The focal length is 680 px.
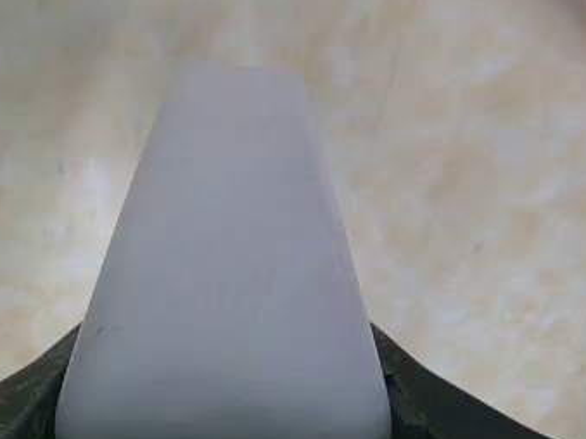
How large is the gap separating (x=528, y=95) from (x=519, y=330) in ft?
0.469

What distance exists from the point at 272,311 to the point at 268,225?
0.080 ft

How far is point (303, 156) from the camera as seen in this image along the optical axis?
0.156 m

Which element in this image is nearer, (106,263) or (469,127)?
(106,263)

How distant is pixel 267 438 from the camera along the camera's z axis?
88mm

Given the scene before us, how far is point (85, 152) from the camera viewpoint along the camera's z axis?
32.1cm

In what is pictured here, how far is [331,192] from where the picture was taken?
149 mm

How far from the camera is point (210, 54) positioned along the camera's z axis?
0.329 metres

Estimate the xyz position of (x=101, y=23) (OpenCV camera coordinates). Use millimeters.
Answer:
(-90, -92, 310)

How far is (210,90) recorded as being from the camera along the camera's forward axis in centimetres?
18.1

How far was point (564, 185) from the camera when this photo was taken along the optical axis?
41.0 centimetres

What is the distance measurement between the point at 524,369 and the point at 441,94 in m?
0.184

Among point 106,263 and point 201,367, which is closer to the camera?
point 201,367

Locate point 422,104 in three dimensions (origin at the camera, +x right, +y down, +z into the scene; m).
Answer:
(0.069, -0.062, 0.370)

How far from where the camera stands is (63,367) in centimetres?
10.1

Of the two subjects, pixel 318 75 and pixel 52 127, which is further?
pixel 318 75

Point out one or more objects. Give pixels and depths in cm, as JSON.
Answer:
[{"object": "white square bottle", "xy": [222, 299], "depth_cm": 10.4}]

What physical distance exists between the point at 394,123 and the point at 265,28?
8.7 centimetres
